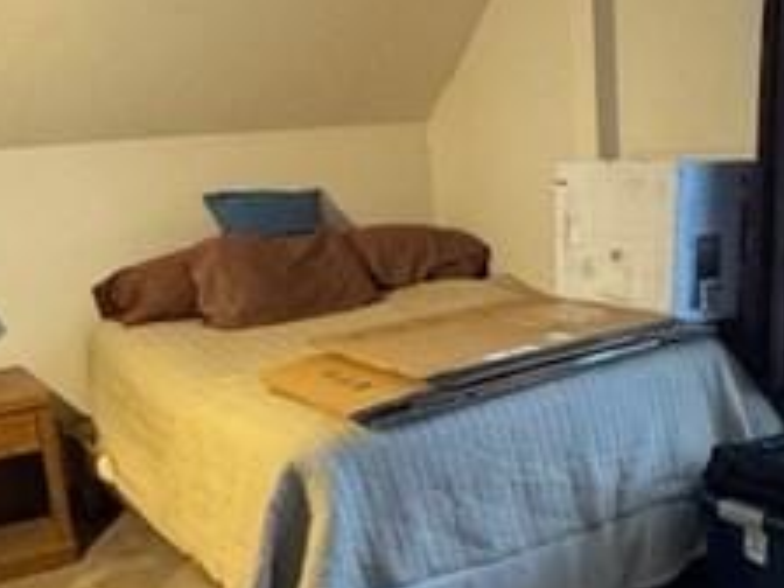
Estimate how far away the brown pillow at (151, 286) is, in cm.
384.6
